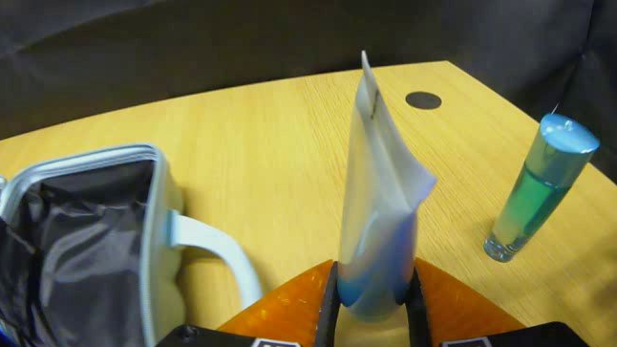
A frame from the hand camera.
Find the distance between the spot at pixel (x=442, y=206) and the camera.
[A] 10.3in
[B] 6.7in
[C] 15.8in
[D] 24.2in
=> A
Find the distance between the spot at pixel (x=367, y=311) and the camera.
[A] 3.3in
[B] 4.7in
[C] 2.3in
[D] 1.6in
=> B
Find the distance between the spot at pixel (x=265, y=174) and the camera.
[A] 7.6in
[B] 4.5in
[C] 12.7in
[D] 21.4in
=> C
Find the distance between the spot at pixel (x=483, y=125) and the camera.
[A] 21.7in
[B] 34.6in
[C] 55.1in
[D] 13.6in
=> D
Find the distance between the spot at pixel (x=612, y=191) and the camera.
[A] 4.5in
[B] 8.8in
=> B
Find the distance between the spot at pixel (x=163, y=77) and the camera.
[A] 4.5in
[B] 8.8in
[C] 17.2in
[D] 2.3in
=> C
